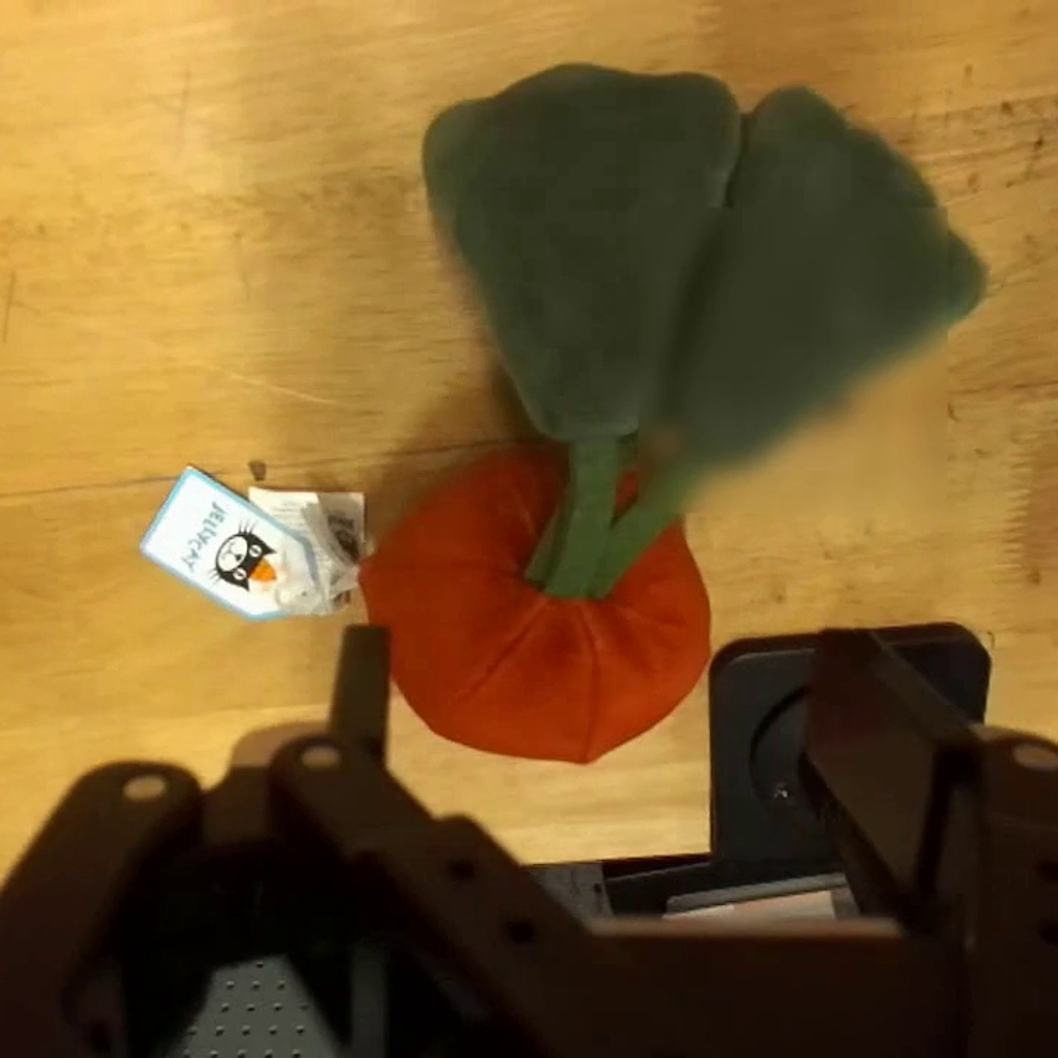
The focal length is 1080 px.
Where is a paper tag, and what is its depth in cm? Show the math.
Position in the image: (218, 541)
Edges: (162, 507), (297, 593)
Size in pixels = √((297 - 162)² + (593 - 507)²) = 160 px
True size ≈ 4.5 cm
Distance = focal length · true size / size in pixels = 1080 · 4.5 / 160 = 30.4 cm
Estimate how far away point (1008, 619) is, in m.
0.304
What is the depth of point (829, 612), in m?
0.307
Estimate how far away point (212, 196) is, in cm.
26.5
